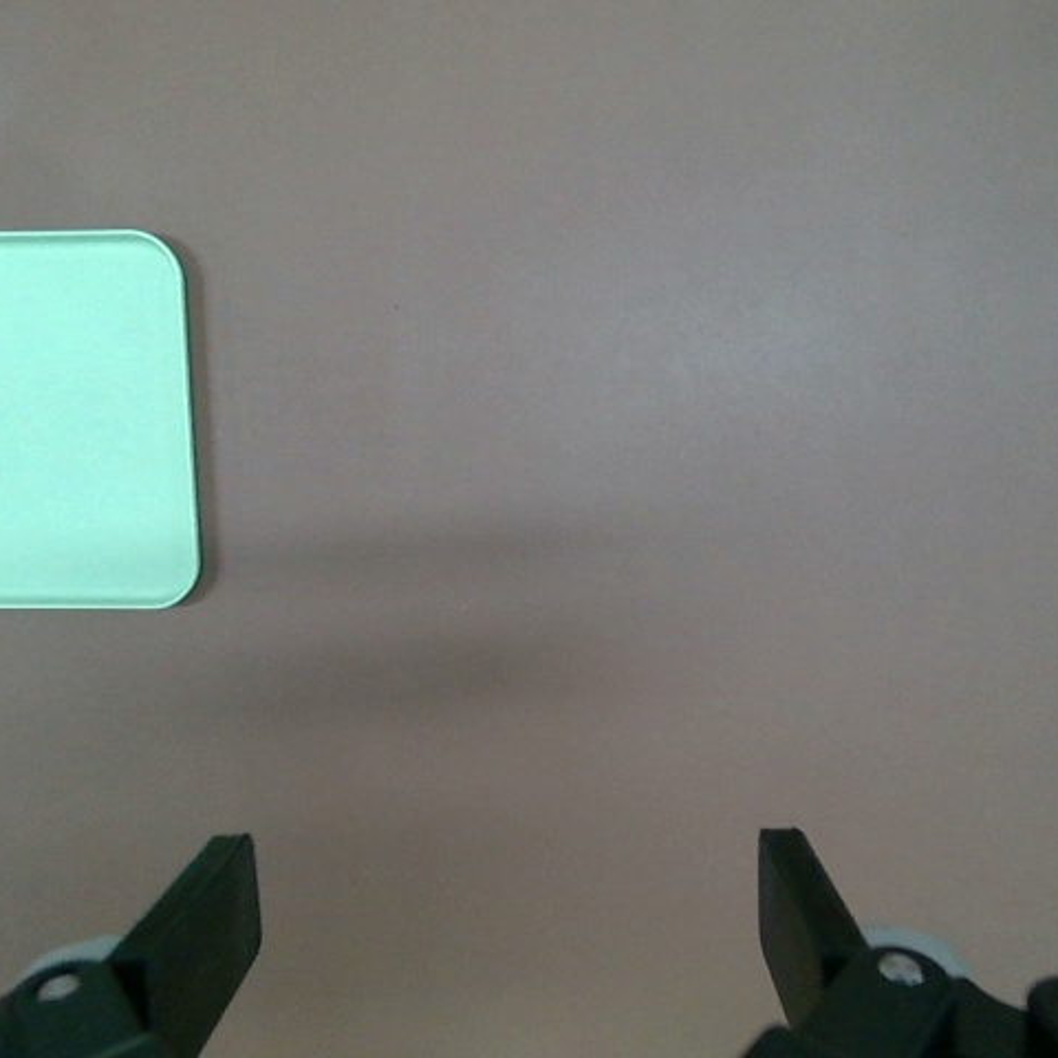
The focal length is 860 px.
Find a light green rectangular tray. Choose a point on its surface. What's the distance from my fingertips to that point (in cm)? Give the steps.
Where the fingertips would meet: pixel (509, 843), depth ≈ 16.4 cm
Light green rectangular tray: pixel (23, 406), depth ≈ 60.5 cm
Forward = object depth − fingertip depth = 60.5 − 16.4 = 44.1 cm
Right of the fingertips ≈ -37.7 cm
Down from the fingertips ≈ -15.0 cm
Distance = √(forward² + right² + down²) = √(44.1² + (-37.7)² + (-15.0)²) = 59.9 cm
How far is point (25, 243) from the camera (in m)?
0.591
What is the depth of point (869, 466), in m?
0.590
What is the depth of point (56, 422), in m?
0.606
